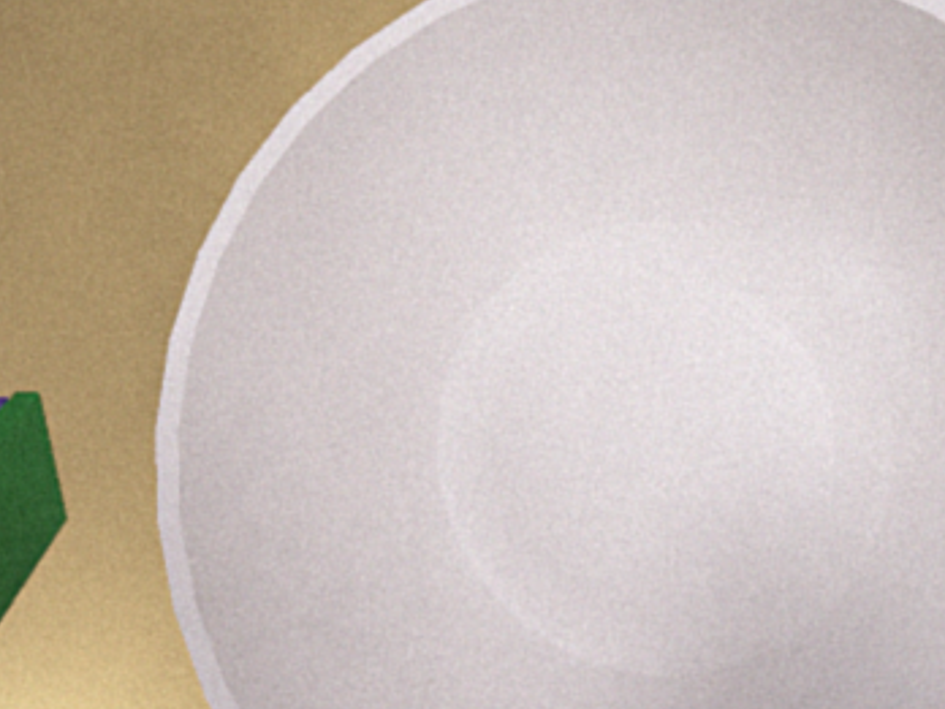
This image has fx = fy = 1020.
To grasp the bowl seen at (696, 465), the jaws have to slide right.
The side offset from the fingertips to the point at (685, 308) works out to 1.8 centimeters right.
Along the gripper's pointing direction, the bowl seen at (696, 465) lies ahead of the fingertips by 6.1 centimeters.
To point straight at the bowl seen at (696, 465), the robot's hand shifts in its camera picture down.
